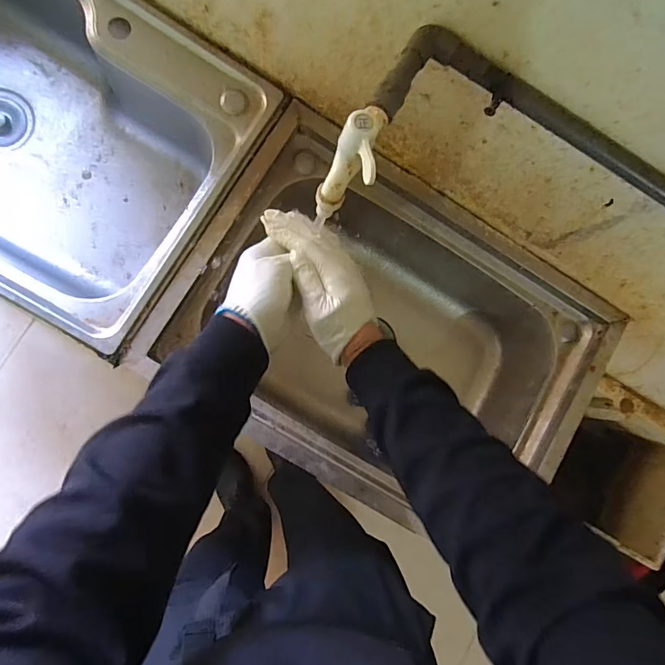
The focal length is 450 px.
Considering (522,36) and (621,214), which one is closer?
(522,36)

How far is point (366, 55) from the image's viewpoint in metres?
0.506

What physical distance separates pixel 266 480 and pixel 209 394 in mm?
996

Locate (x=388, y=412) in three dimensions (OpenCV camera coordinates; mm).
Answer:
(53, 75, 425)

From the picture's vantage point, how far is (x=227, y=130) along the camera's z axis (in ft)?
2.090

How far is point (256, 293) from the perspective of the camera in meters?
0.419

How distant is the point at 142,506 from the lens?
306 mm

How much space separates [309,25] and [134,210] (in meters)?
0.437

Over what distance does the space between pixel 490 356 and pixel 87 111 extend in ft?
2.750

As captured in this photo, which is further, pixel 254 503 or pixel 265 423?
pixel 254 503

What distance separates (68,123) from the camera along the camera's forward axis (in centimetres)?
78.0

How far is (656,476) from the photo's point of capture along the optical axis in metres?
1.004

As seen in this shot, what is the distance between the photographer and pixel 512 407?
31.74 inches

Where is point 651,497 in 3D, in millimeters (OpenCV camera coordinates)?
(703, 364, 993)

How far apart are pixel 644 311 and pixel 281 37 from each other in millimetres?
630

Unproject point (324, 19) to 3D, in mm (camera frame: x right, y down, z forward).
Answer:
(-9, -341, 491)

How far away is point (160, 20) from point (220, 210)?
281 millimetres

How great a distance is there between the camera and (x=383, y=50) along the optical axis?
0.477 meters

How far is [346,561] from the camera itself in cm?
62.4

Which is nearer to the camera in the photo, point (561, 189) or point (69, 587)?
point (69, 587)

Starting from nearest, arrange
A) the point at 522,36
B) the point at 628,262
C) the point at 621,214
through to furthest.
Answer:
the point at 522,36 → the point at 621,214 → the point at 628,262

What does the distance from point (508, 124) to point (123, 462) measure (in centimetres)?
49.8

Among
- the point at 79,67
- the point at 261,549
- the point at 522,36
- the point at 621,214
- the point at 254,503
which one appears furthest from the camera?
the point at 254,503
